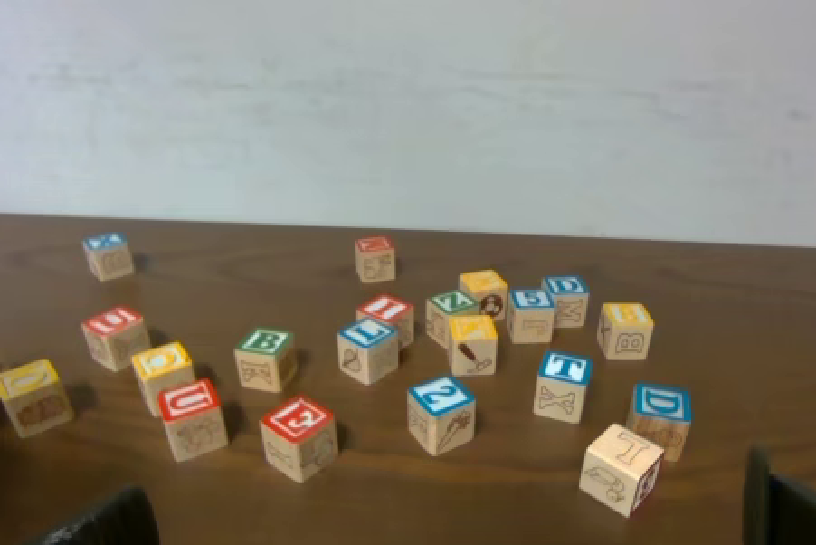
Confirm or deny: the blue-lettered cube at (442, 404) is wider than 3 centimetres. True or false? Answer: True
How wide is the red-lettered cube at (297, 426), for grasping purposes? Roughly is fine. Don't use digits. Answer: Four centimetres
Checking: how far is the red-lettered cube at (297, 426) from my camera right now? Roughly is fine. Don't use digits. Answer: Thirty-one centimetres
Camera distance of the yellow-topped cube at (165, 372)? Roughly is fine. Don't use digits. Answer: Thirty-five centimetres
